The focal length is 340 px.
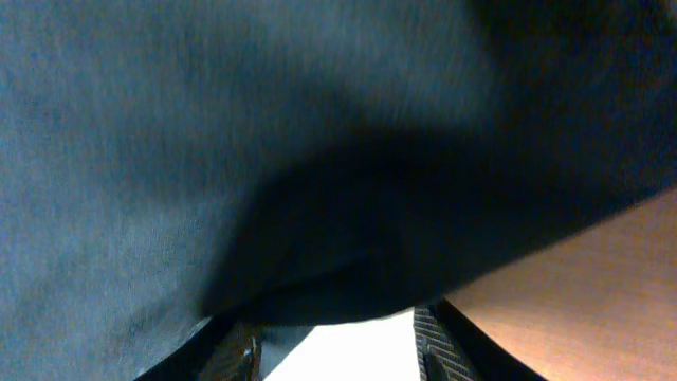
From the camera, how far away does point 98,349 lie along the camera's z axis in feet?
0.394

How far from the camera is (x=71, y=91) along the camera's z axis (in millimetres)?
87

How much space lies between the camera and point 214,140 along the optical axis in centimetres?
9.1

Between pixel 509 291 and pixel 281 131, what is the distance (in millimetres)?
75

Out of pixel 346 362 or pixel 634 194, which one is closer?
pixel 634 194

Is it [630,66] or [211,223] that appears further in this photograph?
[211,223]

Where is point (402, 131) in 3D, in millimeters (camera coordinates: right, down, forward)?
(16, -14, 84)

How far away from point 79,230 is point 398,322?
0.100 m

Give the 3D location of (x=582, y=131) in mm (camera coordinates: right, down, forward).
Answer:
(56, -13, 78)

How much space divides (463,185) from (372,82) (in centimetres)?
3.5

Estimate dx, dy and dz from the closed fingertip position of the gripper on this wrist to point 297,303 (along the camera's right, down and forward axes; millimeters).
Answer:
(-11, -1, 6)

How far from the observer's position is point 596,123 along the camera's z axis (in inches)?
3.01

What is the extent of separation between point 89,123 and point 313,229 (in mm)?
66

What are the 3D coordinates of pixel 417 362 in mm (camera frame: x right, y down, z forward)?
(25, 52, 102)

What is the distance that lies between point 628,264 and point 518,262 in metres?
0.026

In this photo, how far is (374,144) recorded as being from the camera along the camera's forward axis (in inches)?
3.39

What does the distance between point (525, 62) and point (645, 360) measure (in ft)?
0.286

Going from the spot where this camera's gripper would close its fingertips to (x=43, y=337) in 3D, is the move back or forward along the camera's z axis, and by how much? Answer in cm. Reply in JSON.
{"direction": "forward", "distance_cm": 2.3}

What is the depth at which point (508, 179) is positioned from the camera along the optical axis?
0.085m

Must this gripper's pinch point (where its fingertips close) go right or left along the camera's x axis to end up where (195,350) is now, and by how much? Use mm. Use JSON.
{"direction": "left", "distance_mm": 25}

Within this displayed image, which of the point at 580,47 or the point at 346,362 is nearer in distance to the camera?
the point at 580,47

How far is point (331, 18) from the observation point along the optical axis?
0.249 ft

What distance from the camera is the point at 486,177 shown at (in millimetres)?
85

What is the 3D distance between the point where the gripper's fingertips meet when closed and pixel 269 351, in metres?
0.026

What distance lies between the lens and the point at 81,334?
11.8cm
